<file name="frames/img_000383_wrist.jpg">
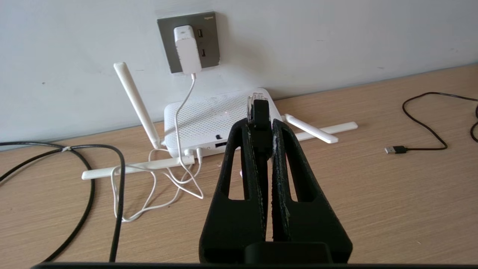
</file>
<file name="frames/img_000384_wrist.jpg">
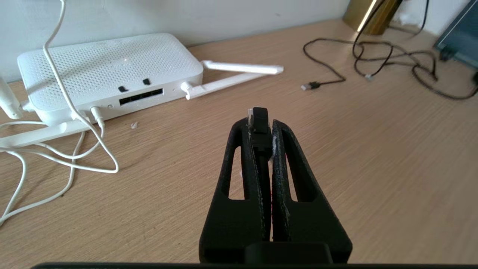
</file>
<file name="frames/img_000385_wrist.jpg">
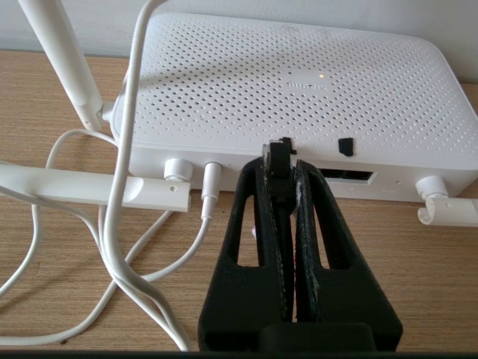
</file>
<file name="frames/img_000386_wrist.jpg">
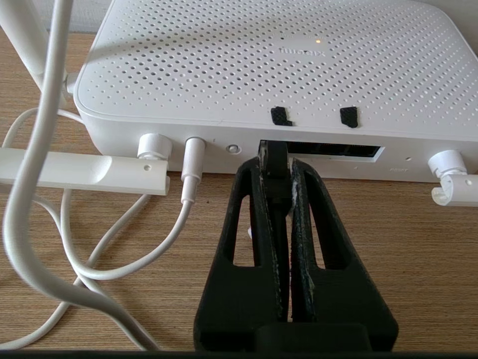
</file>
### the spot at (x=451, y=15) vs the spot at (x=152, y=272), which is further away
The spot at (x=451, y=15).

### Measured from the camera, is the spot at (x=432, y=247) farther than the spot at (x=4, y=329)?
Yes.

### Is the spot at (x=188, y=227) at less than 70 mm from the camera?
No.

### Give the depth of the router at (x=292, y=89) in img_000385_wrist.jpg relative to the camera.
~180 mm.

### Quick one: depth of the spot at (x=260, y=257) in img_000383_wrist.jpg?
~60 mm.

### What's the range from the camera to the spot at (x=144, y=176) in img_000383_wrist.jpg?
~390 mm.

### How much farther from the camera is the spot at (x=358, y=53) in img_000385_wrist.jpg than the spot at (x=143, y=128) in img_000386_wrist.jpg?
72 mm.

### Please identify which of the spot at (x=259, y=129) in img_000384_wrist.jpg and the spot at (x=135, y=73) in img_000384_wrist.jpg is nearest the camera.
The spot at (x=259, y=129) in img_000384_wrist.jpg.

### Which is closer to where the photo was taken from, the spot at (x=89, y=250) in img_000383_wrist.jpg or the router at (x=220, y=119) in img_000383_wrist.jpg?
The spot at (x=89, y=250) in img_000383_wrist.jpg.

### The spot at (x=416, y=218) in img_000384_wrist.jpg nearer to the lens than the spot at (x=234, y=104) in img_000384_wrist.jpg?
Yes.

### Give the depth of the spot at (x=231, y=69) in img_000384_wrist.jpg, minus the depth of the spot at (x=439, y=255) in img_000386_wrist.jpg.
224 mm.

